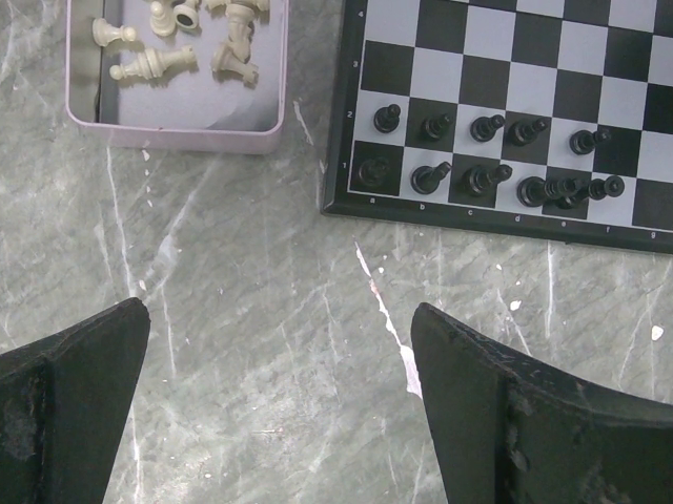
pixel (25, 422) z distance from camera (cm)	7.7
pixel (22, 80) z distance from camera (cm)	26.5
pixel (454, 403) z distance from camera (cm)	11.2
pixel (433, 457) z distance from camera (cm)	31.1
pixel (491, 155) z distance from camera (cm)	29.8
